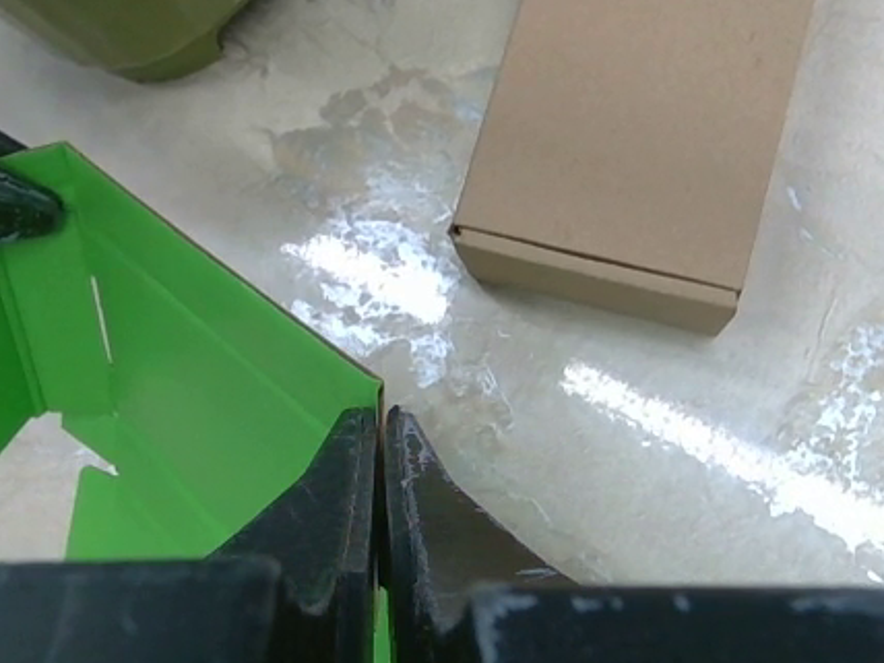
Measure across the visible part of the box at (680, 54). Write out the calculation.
Physical span ≈ 9.0 cm
Opposite edges: (518, 14), (793, 82)
Apparent span = √((793 - 518)² + (82 - 14)²) = 283 px
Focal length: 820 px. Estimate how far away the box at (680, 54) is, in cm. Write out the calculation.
Depth = focal length × physical span / apparent span = 820 × 9.0 / 283 = 26.1 cm
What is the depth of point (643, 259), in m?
0.248
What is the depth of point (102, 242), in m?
0.222
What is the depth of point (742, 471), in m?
0.277
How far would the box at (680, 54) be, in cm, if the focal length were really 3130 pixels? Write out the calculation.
Depth = focal length × physical span / apparent span = 3130 × 9.0 / 283 = 99.5 cm
